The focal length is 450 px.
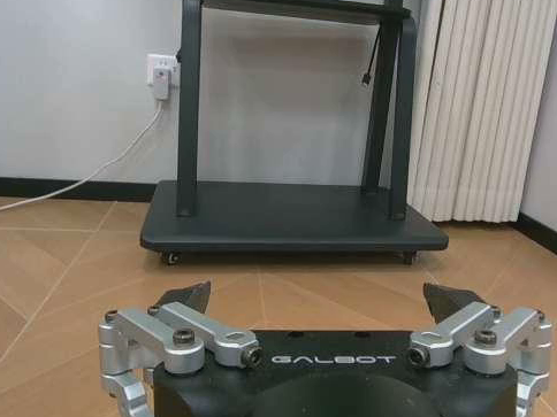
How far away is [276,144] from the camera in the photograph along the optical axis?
1.357m

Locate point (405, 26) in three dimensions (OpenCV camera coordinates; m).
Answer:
(0.307, -0.439, 1.052)

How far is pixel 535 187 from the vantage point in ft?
4.257

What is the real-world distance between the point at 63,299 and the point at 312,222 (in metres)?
0.542

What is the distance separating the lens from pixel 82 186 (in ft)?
4.388

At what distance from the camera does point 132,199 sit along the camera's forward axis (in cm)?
136.3

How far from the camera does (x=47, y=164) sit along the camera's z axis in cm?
131.2

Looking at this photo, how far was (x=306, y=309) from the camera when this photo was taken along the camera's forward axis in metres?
0.867

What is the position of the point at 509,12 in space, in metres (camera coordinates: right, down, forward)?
(0.617, -0.527, 1.151)

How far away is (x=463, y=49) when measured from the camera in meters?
1.170

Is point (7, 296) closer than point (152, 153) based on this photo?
Yes

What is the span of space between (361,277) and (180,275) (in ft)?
1.297

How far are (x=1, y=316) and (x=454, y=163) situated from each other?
113.3 cm

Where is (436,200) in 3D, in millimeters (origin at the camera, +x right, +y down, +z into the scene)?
(461, -24, 1295)

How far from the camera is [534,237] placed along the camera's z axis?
1.298m

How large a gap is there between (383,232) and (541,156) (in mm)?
607

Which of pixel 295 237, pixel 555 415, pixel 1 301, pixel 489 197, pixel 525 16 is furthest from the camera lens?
pixel 489 197

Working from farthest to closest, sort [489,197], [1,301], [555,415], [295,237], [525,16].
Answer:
[489,197] → [525,16] → [295,237] → [1,301] → [555,415]

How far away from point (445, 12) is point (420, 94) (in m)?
0.221

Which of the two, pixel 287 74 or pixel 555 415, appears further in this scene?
pixel 287 74

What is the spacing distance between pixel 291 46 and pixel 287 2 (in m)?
0.318

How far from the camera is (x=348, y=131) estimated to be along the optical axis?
1.368 m
